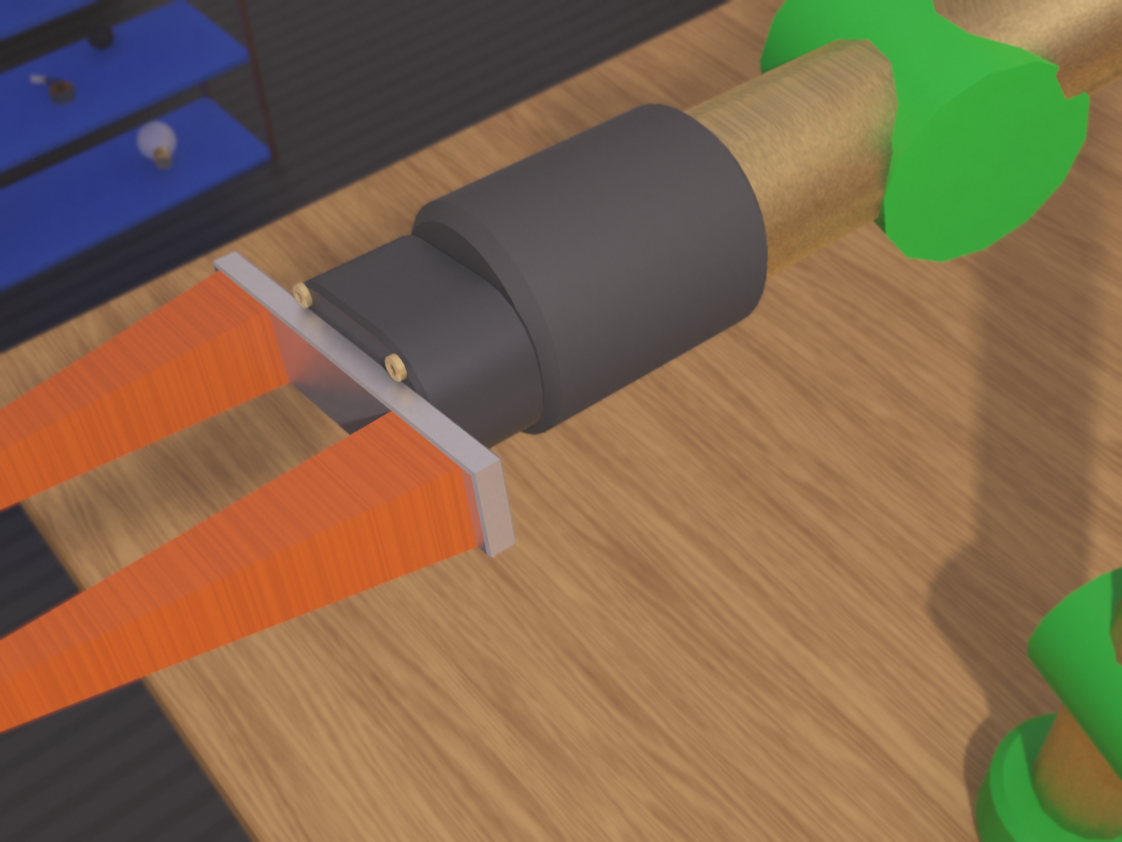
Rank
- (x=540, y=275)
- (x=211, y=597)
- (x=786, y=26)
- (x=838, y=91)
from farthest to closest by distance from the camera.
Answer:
(x=786, y=26) → (x=838, y=91) → (x=540, y=275) → (x=211, y=597)

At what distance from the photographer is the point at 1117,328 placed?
0.730 meters

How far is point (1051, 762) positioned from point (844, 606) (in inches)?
5.30

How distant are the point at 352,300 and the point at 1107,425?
1.732ft

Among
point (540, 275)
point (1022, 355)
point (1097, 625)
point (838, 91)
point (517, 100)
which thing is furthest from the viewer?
point (517, 100)

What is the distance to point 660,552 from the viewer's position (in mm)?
641

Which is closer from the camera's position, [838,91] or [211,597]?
[211,597]

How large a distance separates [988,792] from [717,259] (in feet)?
1.096

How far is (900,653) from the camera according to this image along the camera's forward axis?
60.2 centimetres

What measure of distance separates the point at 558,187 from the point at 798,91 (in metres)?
0.065

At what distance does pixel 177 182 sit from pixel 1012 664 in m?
1.783

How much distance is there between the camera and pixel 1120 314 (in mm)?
737

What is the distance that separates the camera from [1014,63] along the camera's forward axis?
293 millimetres

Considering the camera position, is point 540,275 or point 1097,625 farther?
point 1097,625

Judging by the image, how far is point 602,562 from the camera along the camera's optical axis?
63.8 cm

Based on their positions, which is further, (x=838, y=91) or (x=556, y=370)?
(x=838, y=91)

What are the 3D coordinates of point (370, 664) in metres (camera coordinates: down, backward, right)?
(0.105, -0.604, -0.082)

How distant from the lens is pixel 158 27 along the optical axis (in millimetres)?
2096

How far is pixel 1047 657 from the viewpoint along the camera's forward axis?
0.467 meters

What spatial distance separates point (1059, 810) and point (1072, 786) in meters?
0.019

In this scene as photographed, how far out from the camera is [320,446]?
68.8 cm

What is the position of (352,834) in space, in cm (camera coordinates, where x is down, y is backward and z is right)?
(16.3, -55.2, -8.2)

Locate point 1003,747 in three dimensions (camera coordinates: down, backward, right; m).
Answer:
(0.125, -0.535, 0.169)
